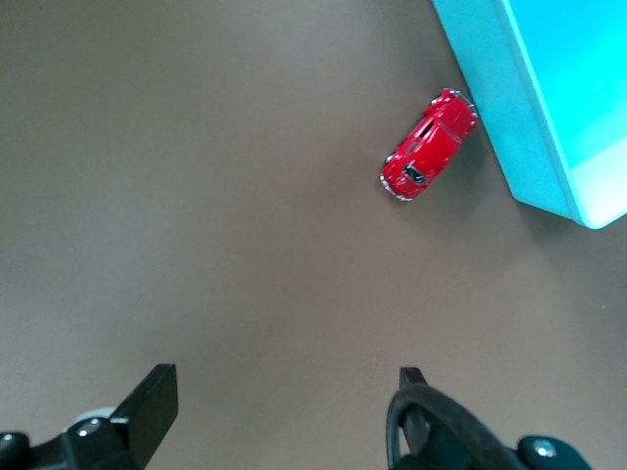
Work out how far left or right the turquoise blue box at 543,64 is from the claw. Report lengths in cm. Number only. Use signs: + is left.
-22.3
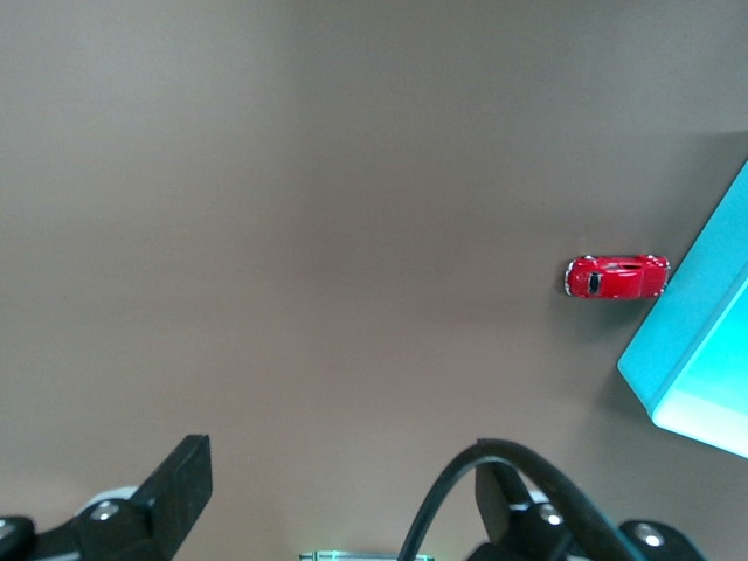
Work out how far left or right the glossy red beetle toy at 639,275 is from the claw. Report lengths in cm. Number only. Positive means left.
-27.4
